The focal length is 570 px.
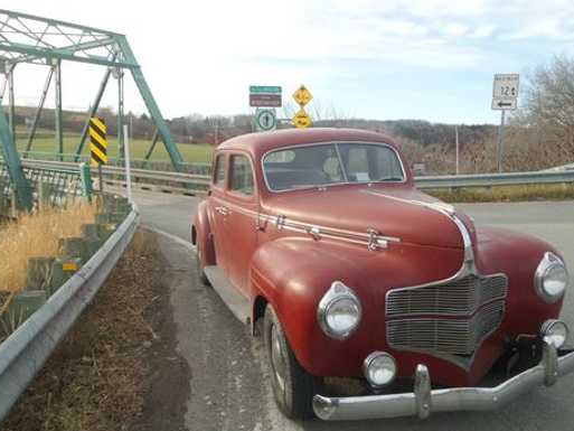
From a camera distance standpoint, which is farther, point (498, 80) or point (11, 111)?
point (11, 111)

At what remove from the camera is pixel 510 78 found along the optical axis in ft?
47.1

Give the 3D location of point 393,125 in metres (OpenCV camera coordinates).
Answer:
(6.19, -5.22, 33.54)

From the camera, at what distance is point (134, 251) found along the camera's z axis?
28.8 ft

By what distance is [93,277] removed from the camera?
5.15 meters

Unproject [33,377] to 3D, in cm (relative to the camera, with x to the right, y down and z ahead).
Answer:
(-144, 92, 321)

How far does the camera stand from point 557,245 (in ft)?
27.9

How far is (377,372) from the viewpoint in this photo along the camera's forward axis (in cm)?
305

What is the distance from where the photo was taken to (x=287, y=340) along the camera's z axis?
11.1 feet

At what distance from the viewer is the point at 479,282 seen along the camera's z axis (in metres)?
3.24

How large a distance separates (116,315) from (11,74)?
102ft

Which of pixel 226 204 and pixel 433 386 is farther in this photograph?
pixel 226 204

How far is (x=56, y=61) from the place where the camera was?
28.3 metres

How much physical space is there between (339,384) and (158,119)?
78.6 ft

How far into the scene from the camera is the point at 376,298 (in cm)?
314

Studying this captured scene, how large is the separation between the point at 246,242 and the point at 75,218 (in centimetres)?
411

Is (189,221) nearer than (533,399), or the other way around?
(533,399)

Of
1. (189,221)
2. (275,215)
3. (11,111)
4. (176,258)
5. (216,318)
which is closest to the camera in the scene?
(275,215)

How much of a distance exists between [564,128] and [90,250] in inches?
1097

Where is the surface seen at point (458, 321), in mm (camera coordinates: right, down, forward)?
(952, 592, 3212)

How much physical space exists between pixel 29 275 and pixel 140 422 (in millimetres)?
1489

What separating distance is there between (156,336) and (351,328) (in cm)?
253

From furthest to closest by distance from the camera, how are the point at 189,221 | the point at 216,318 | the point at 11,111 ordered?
the point at 11,111 > the point at 189,221 > the point at 216,318
